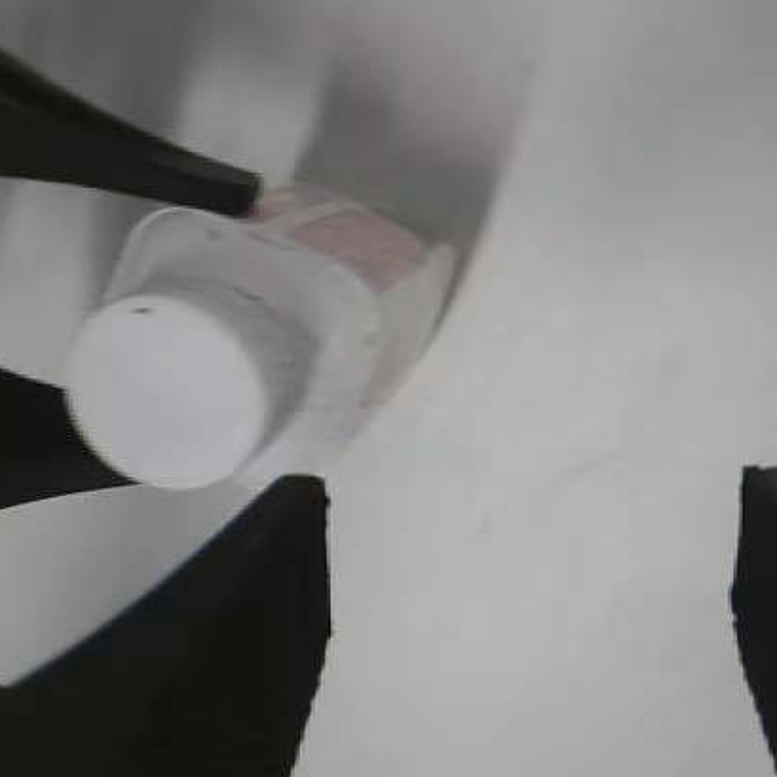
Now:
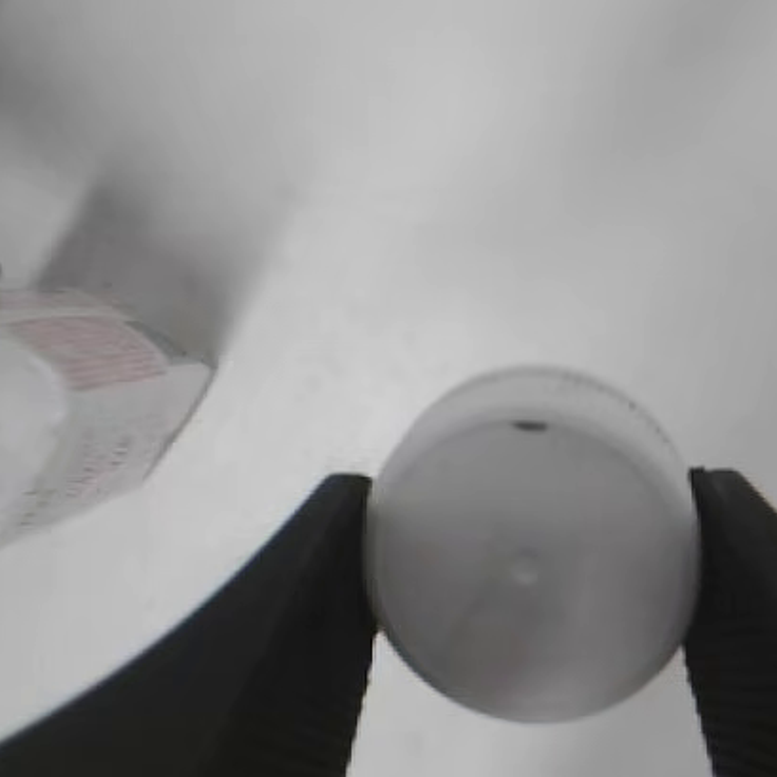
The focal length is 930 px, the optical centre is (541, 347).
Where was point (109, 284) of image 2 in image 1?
[367, 189]
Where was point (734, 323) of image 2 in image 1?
out of view
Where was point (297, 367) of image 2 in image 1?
[575, 237]
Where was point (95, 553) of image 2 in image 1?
[414, 465]
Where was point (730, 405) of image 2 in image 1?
out of view
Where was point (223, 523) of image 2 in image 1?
[531, 415]
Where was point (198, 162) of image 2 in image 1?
[428, 34]
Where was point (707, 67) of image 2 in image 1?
out of view
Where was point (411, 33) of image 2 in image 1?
out of view
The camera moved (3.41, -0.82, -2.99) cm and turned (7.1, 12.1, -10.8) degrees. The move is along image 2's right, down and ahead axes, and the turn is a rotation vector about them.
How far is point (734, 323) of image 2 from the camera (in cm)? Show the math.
Match in image 1: out of view, so can't triangulate
Depth ≈ 30.4 cm
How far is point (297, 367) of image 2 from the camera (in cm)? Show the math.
Match in image 1: (575, 237)
Lens distortion: small
Without the rotation = (575, 237) rotated by (-7.1, -12.1, 10.8) degrees = (388, 342)
Parallax in x = 388 - 297 = 91 px
Pixels from centre = 388 - 541 = -153 px
Depth = (focal length × move right - pixels from centre × move ahead) / parallax = (930 × 3.41 - (-153) × (-2.99)) / 91 = (3171.3 - 457.47) / 91 = 2713.83 / 91 = 29.8 cm
